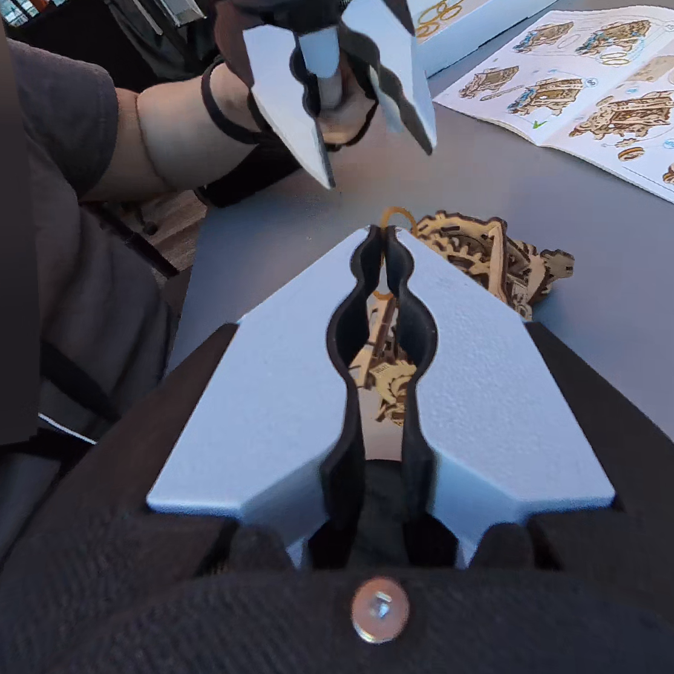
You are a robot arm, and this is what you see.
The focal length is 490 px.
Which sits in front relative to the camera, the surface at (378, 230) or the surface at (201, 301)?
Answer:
surface at (378, 230)
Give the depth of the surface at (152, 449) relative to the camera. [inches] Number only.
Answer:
3.1
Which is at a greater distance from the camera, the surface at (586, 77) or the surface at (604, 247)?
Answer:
surface at (586, 77)
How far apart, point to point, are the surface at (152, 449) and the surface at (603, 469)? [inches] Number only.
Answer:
2.5
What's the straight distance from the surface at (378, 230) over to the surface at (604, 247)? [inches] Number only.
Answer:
6.5
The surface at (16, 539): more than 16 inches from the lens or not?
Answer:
no
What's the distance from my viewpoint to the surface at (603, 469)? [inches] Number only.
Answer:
2.7
